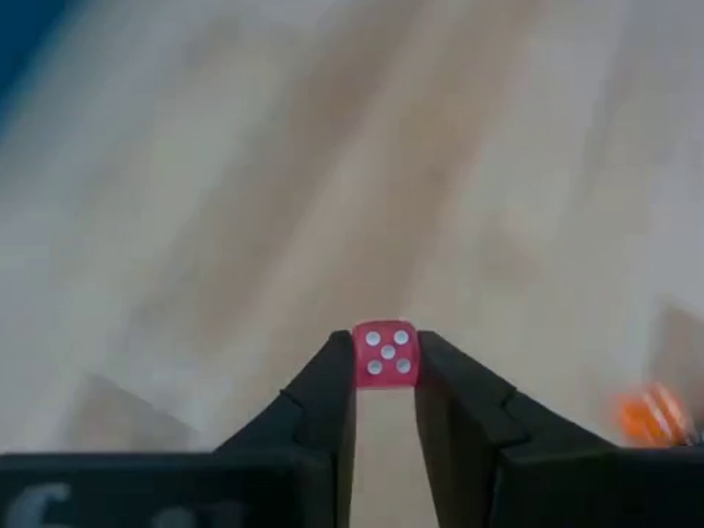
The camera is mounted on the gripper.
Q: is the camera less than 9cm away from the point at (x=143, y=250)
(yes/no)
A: no
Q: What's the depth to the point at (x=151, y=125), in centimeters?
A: 18.5cm
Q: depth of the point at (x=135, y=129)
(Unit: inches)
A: 7.2in
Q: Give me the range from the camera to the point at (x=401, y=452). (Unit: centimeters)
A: 15.2cm
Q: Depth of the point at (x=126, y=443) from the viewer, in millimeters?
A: 144mm
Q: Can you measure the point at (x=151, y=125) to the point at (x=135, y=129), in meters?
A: 0.006m
